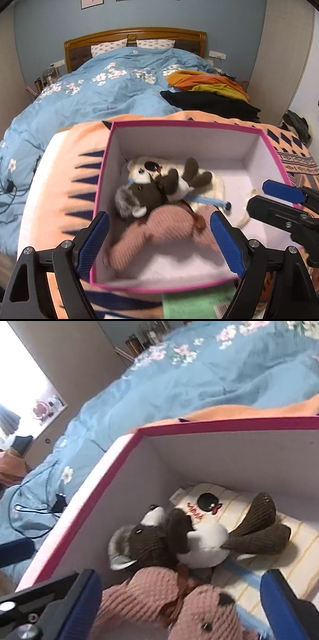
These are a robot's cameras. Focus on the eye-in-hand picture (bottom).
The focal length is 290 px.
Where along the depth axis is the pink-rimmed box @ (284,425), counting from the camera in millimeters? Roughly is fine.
222 mm
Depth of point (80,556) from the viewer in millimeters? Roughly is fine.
268 mm
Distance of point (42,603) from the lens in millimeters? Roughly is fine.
115 mm
